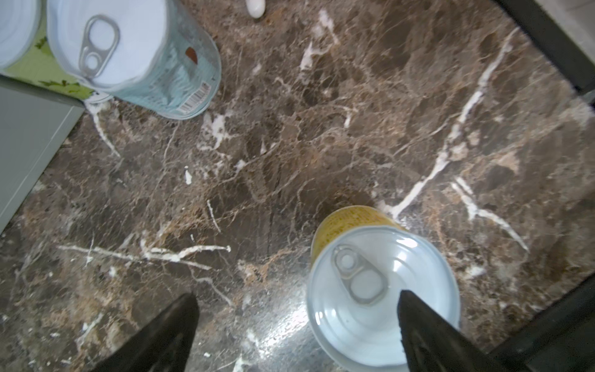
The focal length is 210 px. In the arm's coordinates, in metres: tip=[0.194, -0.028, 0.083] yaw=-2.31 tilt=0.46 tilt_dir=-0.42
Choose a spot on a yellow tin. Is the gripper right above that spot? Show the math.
Yellow tin: pixel (380, 290)
Where the gripper would land: (309, 246)
Gap right in the image ≈ 0.040 m
Gap up in the image ≈ -0.001 m
Image right, in the arm's axes = (cos(yaw), sin(yaw)) = (cos(-2.31), sin(-2.31)) = (-0.674, -0.739)
Image up, in the arm's axes = (-sin(yaw), cos(yaw)) = (0.739, -0.674)
Move = gap right * image right + gap up * image up = 0.040 * (-0.674, -0.739) + (-0.001) * (0.739, -0.674) = (-0.028, -0.029) m
Target = tip + move = (0.194, -0.028) + (-0.028, -0.029) = (0.166, -0.057) m
Distance to move = sqrt((-0.028)^2 + (-0.029)^2) = 0.040 m
Lined up (within 0.02 m)? 0.040 >= 0.02, so no
